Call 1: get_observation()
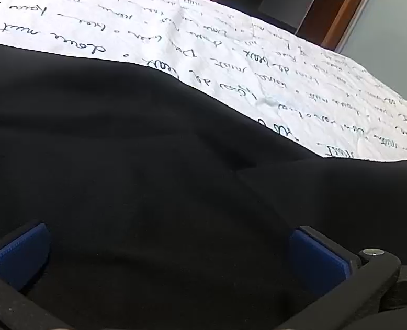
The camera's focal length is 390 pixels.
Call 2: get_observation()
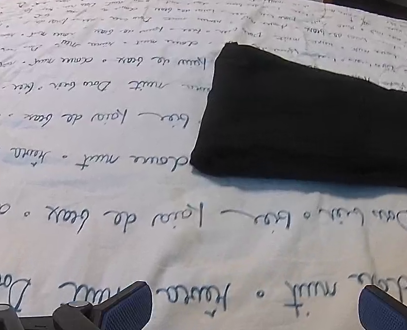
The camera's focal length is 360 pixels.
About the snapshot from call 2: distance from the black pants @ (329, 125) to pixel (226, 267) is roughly 7 inches
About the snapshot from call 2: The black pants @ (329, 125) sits 12 inches from the camera.
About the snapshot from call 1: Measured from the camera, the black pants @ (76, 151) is 8 inches away.
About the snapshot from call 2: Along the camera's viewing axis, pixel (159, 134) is 13 inches out.
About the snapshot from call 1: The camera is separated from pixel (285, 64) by 20 inches.
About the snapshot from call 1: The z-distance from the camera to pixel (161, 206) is 8 inches.
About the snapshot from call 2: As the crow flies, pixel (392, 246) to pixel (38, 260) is 9 inches.
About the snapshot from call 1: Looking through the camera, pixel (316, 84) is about 20 inches away.
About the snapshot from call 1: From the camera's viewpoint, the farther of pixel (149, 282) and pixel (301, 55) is pixel (301, 55).
